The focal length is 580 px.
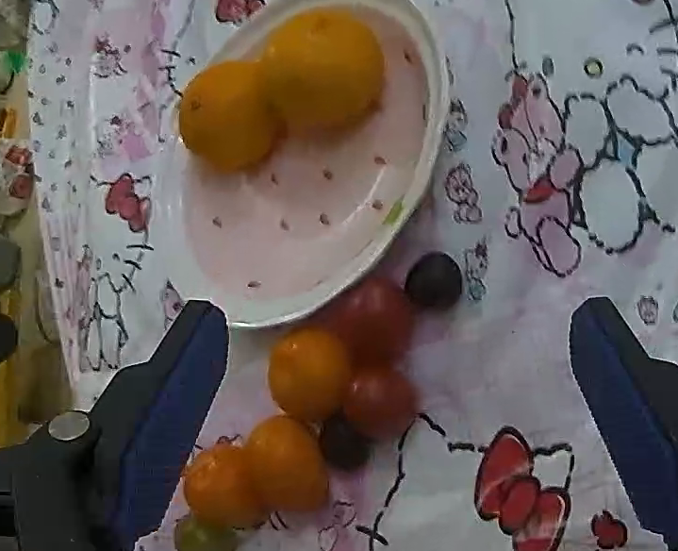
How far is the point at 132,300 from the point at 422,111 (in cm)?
21.6

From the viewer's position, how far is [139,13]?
1.434ft

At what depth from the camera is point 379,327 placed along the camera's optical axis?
0.778ft

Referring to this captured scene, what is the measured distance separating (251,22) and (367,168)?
0.439 ft

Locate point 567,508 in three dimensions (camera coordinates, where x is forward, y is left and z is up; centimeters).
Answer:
(17.6, -7.3, -8.2)

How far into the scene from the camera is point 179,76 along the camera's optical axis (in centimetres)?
39.5

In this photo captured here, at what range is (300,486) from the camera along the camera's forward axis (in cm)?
24.4

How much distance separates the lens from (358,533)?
0.239 m

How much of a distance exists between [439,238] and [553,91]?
3.09 inches

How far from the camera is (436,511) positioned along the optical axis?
0.220 metres

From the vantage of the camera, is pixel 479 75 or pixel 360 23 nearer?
pixel 479 75

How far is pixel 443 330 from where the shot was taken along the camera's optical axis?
23.9 centimetres

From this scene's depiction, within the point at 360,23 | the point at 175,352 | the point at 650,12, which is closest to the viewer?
the point at 175,352

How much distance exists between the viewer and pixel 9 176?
5.906ft

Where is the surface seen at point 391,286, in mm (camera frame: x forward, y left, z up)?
(238, -21, -5)

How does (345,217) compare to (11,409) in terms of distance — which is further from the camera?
(11,409)

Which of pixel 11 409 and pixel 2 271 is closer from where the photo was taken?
pixel 11 409

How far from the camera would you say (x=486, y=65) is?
24.4cm

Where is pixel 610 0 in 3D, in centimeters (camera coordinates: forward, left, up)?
(19.6, -10.9, 10.7)

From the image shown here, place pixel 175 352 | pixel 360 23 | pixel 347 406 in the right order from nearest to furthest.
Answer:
pixel 175 352
pixel 347 406
pixel 360 23

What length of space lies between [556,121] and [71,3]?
1.586ft

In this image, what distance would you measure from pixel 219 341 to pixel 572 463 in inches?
5.39

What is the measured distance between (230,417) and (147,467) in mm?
233
